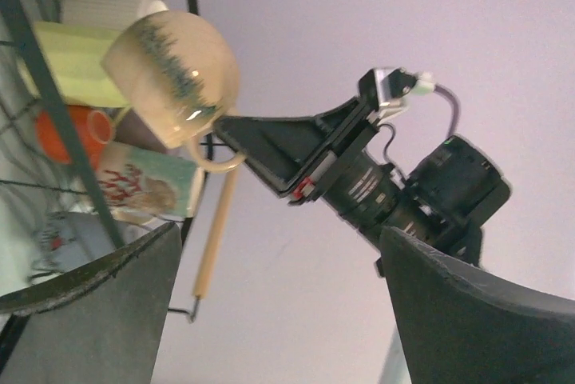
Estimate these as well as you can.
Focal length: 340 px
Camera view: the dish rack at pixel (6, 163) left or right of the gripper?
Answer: Left
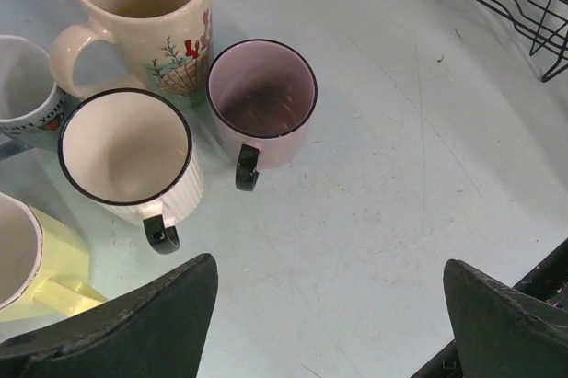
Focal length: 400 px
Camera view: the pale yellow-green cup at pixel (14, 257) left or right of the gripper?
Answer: Left
